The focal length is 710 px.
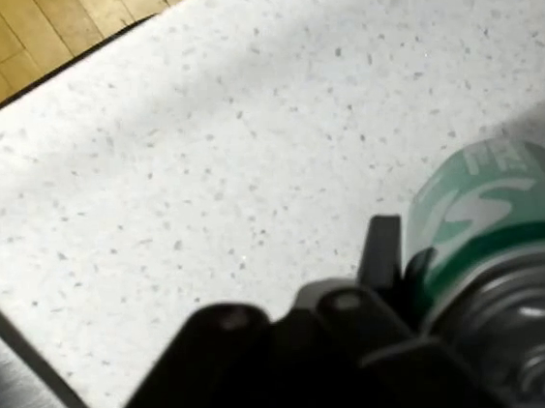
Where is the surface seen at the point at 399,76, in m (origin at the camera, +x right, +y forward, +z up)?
(0.044, 0.243, 0.045)

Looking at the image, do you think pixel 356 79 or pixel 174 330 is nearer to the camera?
pixel 356 79

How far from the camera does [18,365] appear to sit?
0.994 feet

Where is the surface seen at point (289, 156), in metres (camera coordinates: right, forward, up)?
(0.007, 0.259, 0.017)

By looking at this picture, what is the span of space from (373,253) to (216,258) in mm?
140

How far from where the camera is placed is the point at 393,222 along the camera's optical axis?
6.11 inches

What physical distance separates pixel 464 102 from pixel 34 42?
45.16 inches

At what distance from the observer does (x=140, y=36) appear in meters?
0.25

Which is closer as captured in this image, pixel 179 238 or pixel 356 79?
pixel 356 79

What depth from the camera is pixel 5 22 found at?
4.149 feet

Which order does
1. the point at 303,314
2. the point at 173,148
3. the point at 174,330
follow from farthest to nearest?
the point at 174,330 → the point at 173,148 → the point at 303,314

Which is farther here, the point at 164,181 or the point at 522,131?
the point at 164,181

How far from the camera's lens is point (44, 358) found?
0.30 m

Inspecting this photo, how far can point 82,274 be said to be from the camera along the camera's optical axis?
28.9 cm

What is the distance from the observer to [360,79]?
0.25m

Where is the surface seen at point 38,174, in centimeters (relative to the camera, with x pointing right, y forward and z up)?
(-8.4, 27.7, 1.1)

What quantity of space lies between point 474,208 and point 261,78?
0.385 ft

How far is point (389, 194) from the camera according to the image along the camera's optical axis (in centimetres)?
25.8

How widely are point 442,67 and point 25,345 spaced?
197mm

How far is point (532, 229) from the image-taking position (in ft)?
0.45

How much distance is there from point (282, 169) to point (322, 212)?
2.2 cm

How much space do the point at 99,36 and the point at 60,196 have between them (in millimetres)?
1020

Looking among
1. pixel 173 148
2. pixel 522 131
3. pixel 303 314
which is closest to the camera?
pixel 303 314
